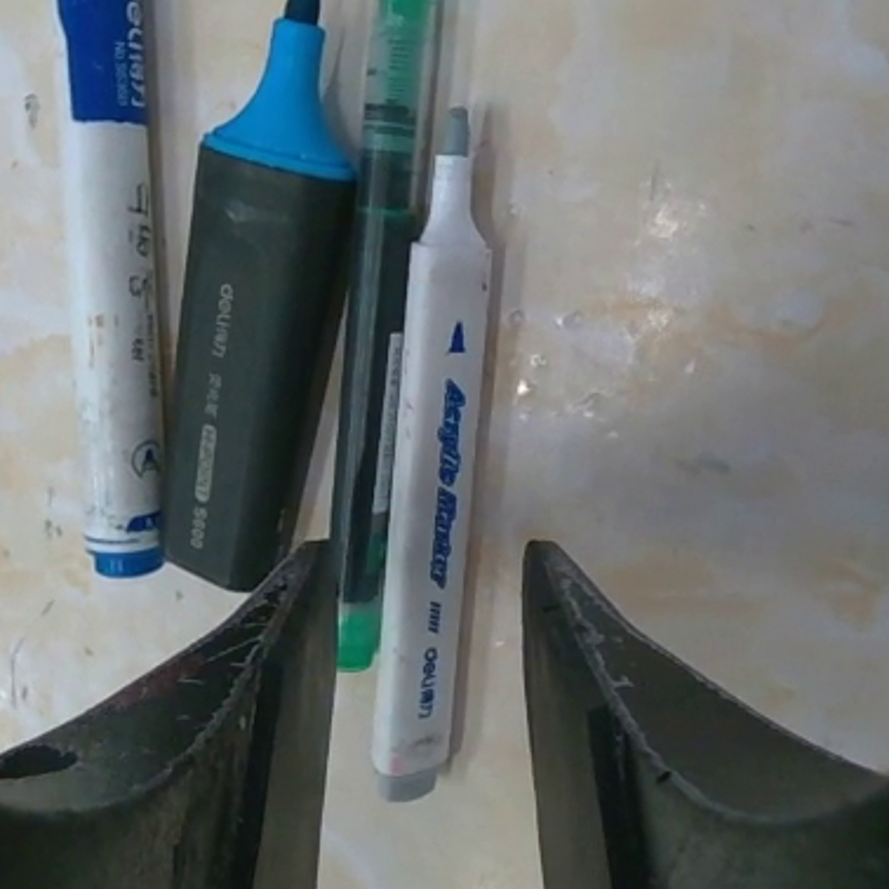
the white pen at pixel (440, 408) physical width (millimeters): 13
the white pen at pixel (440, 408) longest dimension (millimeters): 112
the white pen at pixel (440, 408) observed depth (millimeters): 155
